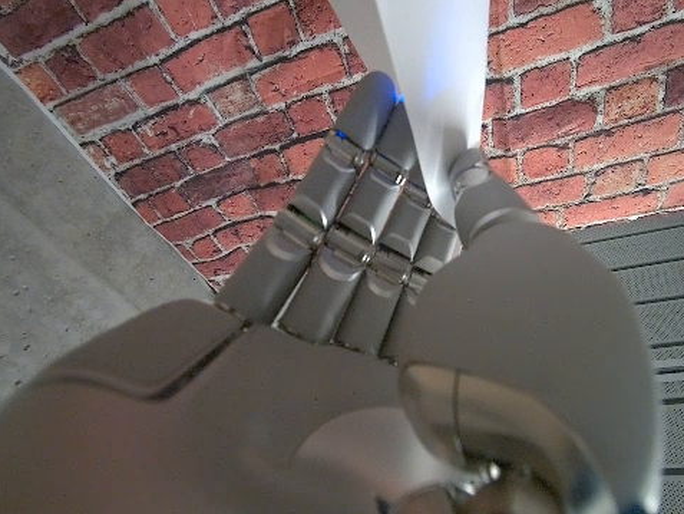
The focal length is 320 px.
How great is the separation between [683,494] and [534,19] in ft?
4.185

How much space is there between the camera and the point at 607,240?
57.18 inches

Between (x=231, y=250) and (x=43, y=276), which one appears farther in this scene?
(x=231, y=250)

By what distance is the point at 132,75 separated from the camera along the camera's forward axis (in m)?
0.697

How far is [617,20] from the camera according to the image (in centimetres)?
45.4

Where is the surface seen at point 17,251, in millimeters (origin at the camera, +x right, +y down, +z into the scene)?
(-593, -6, 705)

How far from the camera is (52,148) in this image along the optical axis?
30.82 inches

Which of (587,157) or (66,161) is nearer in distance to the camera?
(587,157)

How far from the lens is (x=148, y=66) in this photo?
0.680m

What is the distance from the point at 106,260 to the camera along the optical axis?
83.8 cm

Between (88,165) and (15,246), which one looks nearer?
(15,246)

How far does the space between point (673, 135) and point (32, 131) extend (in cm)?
124.8

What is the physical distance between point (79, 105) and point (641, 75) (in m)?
1.075

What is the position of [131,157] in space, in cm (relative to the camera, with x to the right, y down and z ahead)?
(-46.4, -20.6, 81.5)

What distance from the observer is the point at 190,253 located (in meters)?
0.972

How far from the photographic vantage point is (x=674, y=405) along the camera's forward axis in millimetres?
921

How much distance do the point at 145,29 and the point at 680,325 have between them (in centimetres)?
184.3
